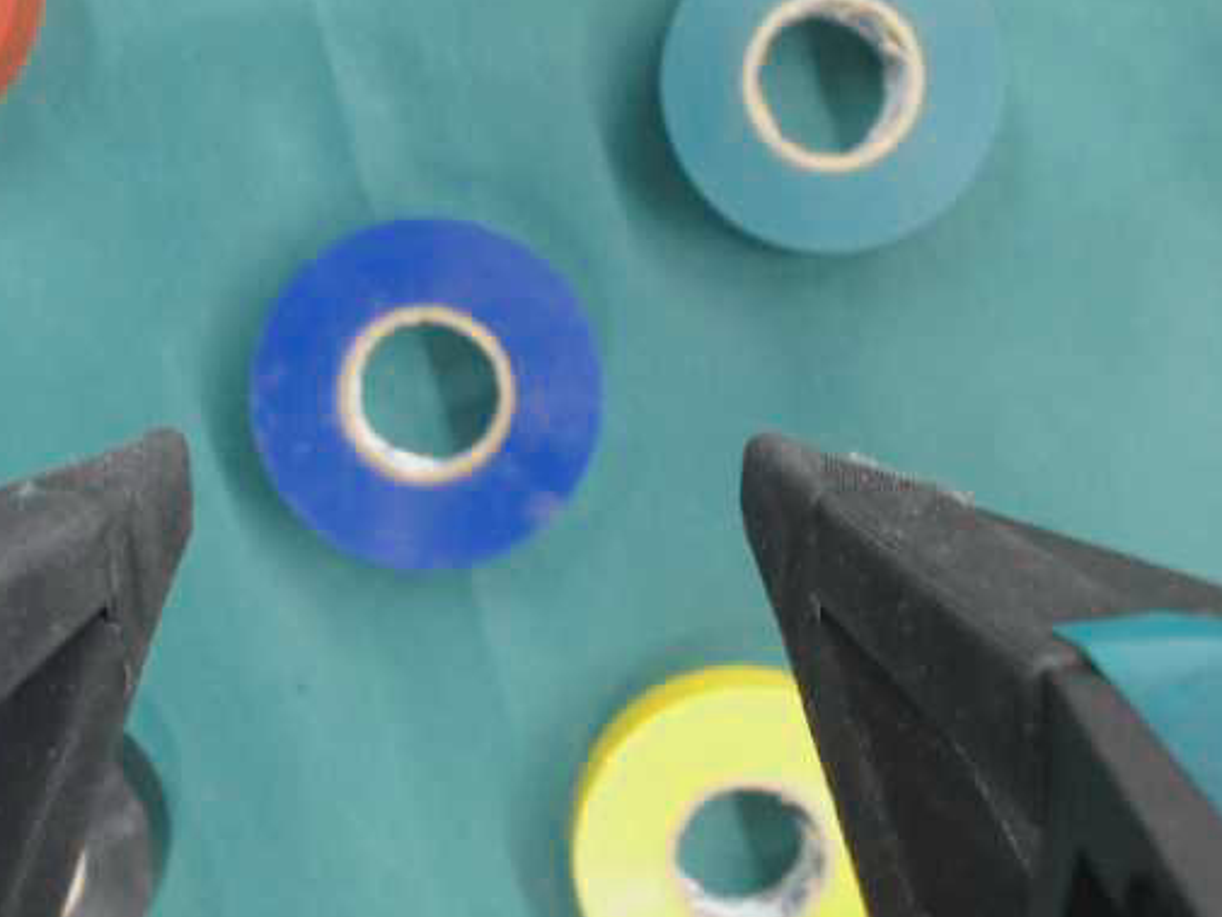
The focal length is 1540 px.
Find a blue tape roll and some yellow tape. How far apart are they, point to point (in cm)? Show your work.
Blue tape roll: at (410, 511), depth ≈ 32.8 cm
Yellow tape: at (722, 729), depth ≈ 32.9 cm
Difference in the image plane ≈ 8.1 cm
Depth difference = 32.9 − 32.8 = 0.1 cm
Straight-line distance = √(difference in the image plane² + depth difference²) = √(8.1² + 0.1²) = 8.1 cm
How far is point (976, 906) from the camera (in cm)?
12.1
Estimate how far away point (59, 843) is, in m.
0.13
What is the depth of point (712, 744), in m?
0.33
